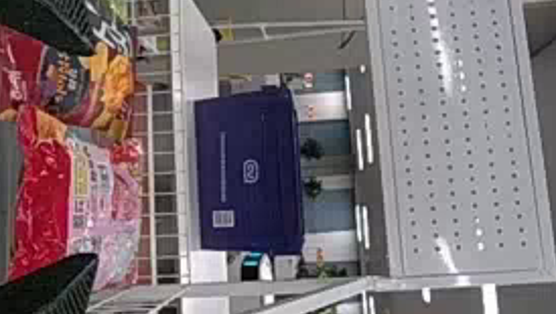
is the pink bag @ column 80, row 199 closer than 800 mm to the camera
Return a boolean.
true
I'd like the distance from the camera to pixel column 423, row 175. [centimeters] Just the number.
54.2
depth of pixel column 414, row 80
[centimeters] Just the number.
55.4
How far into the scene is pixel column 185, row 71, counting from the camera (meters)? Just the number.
1.397
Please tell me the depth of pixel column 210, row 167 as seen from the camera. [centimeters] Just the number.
142.1
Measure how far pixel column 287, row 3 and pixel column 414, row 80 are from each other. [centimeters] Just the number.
188.5
